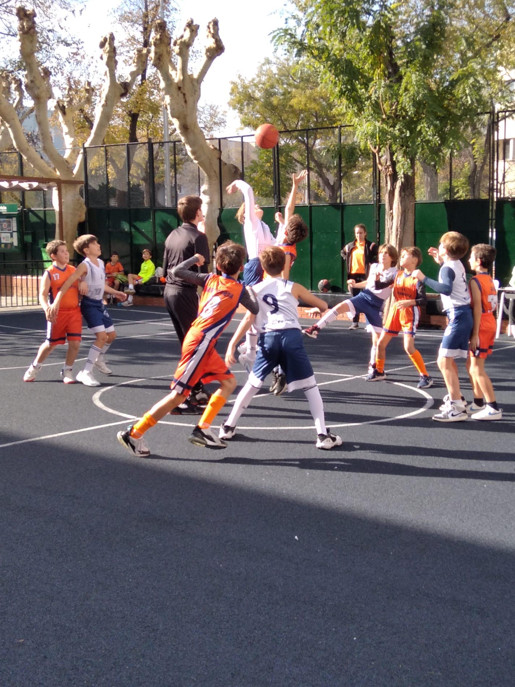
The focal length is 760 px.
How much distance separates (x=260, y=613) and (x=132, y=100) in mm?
30721

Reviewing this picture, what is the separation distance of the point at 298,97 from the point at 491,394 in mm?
28511

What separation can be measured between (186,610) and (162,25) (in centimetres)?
1855

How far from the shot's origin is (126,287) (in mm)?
20644

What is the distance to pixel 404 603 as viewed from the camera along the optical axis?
3.70 m

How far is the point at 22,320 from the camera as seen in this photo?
663 inches

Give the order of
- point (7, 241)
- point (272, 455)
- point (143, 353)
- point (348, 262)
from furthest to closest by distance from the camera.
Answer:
point (7, 241)
point (348, 262)
point (143, 353)
point (272, 455)

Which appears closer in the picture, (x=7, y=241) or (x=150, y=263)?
(x=150, y=263)

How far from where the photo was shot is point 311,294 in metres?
6.08

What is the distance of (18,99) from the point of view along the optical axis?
29415 millimetres

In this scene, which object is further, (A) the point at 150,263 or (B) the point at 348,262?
(A) the point at 150,263

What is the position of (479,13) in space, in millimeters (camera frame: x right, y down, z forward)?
(6905, -10276, 23662)

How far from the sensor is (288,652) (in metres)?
3.25

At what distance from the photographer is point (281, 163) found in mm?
23699

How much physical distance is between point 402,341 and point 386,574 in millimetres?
8964

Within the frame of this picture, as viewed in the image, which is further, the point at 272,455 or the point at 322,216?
the point at 322,216

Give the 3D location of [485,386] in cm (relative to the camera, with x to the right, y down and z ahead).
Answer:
(218, 41, 726)

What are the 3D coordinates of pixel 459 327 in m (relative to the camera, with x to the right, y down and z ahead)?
(1.92, -0.15, 7.24)

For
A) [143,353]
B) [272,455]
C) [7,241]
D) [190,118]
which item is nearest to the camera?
[272,455]

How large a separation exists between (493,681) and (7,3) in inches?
1163

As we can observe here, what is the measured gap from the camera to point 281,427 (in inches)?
284

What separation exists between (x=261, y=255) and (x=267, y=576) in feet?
9.62

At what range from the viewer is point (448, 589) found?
3.84 metres
